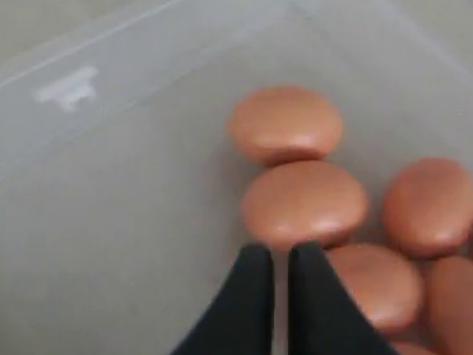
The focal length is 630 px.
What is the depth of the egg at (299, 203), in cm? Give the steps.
Actual size ≈ 5.6 cm
Opposite edges: (239, 210), (366, 197)
Size in pixels = sqrt((366 - 239)^2 + (210 - 197)^2) = 128 px
Distance = focal length * actual size / size in pixels = 630 * 5.6 / 128 = 27.6 cm
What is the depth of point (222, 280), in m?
0.286
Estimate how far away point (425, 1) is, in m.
0.437
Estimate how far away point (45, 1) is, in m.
0.352
